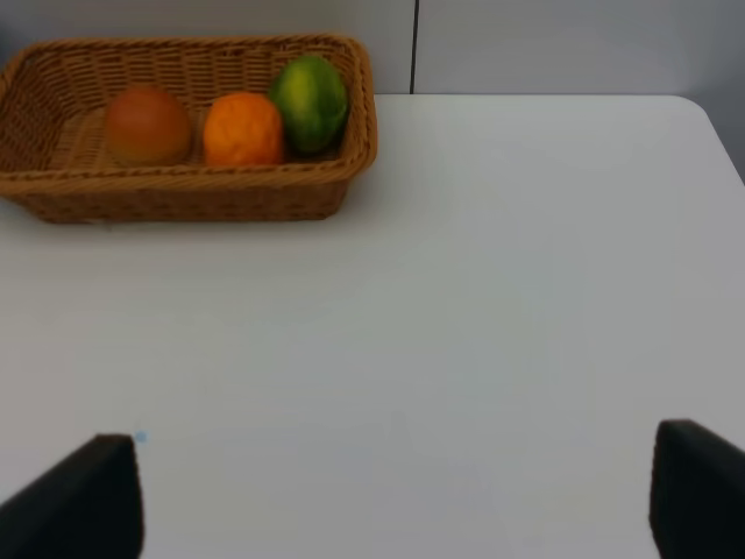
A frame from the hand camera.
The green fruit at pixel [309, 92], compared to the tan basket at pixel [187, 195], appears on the right side in the image.
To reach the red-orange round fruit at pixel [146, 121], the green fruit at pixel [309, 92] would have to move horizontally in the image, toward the left.
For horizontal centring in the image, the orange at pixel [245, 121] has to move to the right.
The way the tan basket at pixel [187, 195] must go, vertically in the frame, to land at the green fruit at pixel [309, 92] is up.
